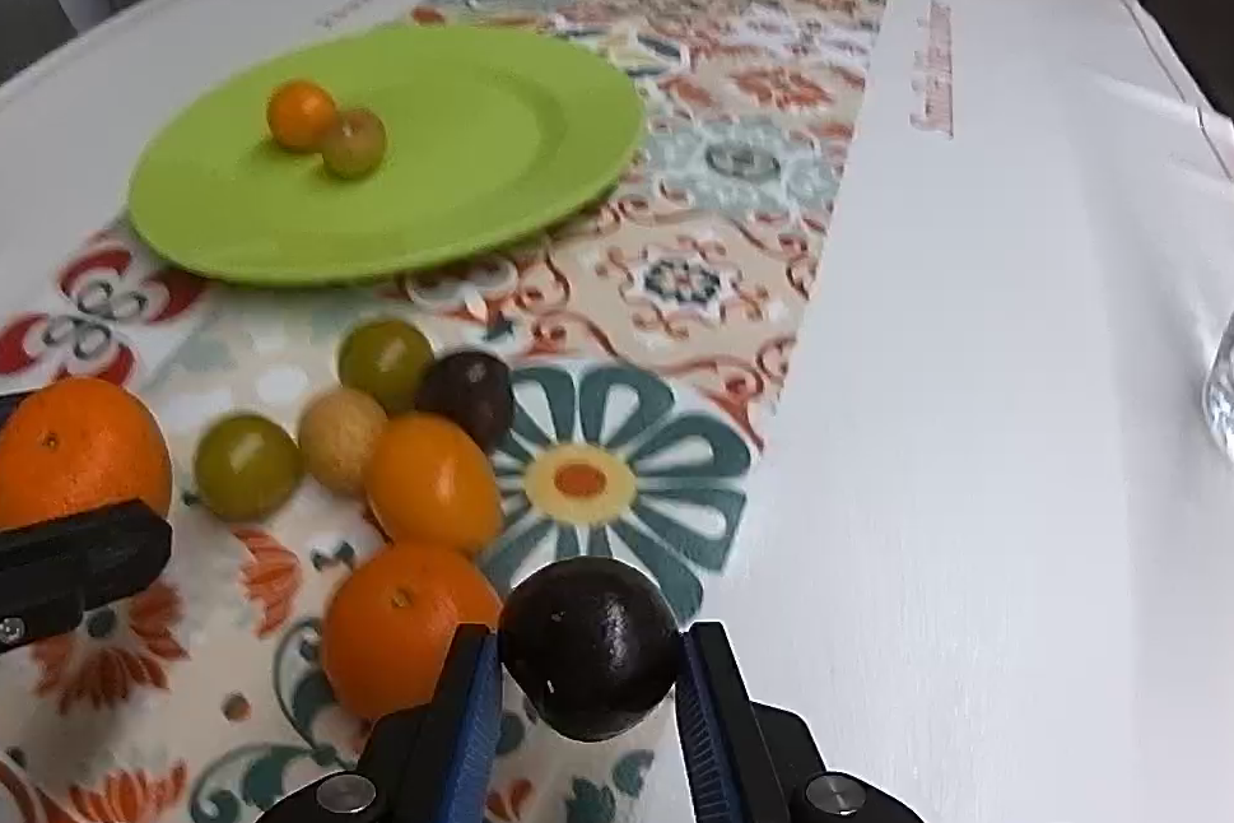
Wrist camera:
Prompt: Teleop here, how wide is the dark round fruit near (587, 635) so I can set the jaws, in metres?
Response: about 0.025 m

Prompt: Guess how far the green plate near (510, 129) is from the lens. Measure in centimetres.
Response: about 31.7 cm

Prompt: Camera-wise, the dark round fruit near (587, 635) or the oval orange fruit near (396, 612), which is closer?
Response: the dark round fruit

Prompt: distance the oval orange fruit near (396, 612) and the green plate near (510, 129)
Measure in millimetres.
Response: about 238 mm

